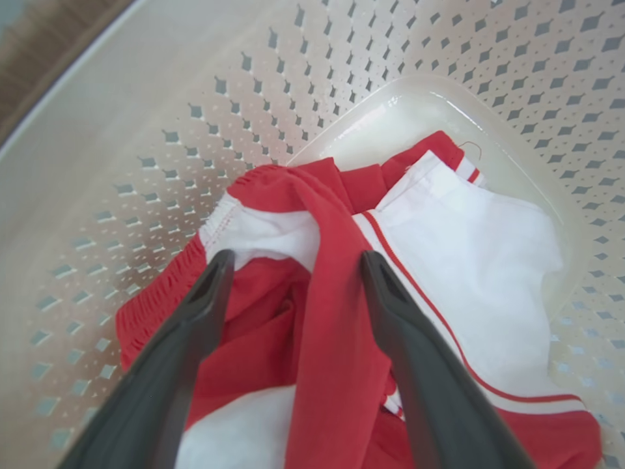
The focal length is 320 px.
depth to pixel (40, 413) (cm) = 9.5
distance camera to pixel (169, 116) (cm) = 9.6
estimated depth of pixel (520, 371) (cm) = 16.8
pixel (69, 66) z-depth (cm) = 6.3
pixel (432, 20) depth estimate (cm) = 16.1
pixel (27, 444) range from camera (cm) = 8.8
